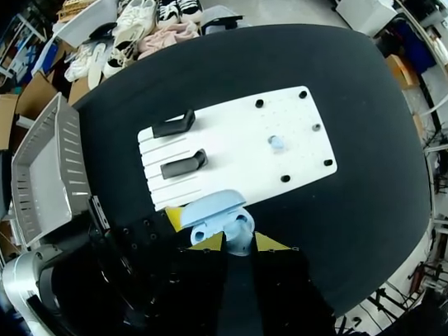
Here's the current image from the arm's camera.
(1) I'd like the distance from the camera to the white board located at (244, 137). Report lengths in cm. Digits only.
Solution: 25.5
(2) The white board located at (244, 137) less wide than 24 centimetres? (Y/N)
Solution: Y.
